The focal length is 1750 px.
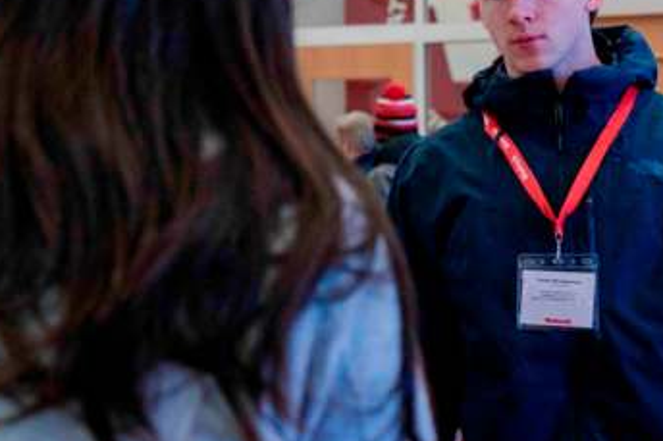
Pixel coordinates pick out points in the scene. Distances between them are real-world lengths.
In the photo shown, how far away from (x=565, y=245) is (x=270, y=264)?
139 cm

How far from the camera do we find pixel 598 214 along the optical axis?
2.44 m

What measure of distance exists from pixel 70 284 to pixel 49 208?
1.8 inches

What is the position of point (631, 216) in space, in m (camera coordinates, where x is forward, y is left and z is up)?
(2.42, -0.42, 0.01)

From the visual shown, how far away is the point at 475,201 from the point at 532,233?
10cm

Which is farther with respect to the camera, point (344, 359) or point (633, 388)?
point (633, 388)

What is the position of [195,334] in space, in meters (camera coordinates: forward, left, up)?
(1.06, 0.08, -0.07)

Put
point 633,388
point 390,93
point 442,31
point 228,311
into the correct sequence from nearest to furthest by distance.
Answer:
point 228,311 → point 633,388 → point 390,93 → point 442,31

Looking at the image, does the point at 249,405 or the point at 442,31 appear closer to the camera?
the point at 249,405

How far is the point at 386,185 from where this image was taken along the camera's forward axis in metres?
5.06

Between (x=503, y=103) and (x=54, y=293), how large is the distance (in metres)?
1.54

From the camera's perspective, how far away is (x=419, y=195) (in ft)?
8.40

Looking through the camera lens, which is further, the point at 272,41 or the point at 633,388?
the point at 633,388

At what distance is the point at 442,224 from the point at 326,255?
4.77ft

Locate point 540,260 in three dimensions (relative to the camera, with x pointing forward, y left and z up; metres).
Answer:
(2.41, -0.29, -0.06)

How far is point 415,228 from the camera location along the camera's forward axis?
2550 millimetres

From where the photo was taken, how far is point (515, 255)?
8.04 ft

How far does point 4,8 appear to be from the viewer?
3.77ft

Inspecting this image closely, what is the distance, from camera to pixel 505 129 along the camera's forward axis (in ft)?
8.34

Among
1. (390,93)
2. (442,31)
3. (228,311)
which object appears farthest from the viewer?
(442,31)

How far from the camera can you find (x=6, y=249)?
107 cm

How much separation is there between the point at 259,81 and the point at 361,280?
0.48ft

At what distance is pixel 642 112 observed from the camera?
2500mm
